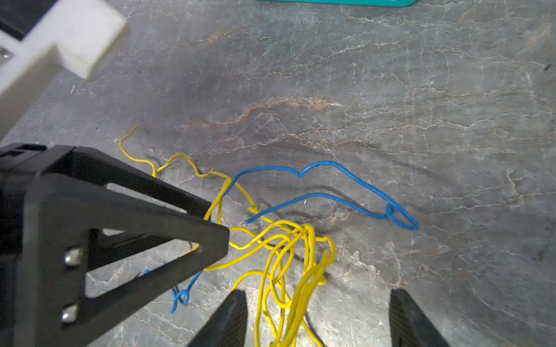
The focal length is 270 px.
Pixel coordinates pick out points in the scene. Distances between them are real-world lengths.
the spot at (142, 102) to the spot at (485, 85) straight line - 365 mm
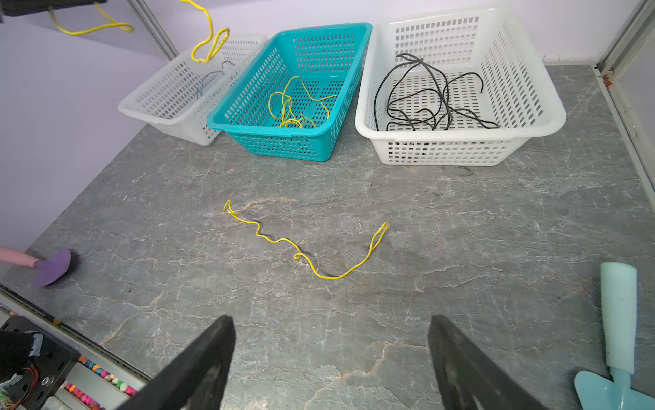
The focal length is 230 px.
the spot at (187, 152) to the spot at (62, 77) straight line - 358 mm
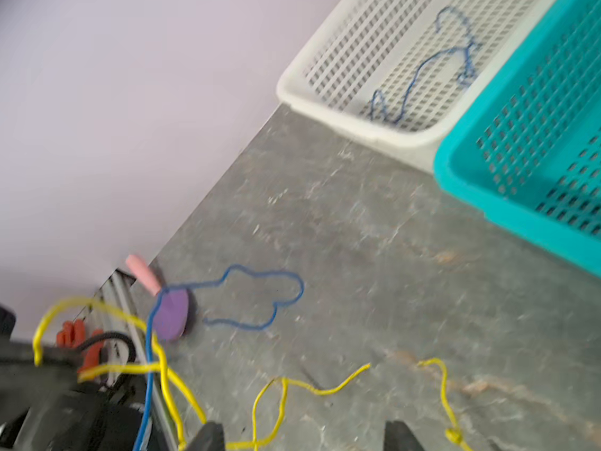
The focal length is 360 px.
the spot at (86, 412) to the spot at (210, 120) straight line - 465 mm
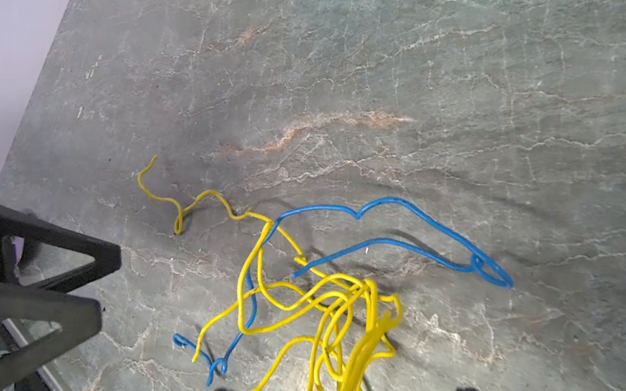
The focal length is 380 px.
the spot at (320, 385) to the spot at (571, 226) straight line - 162 mm
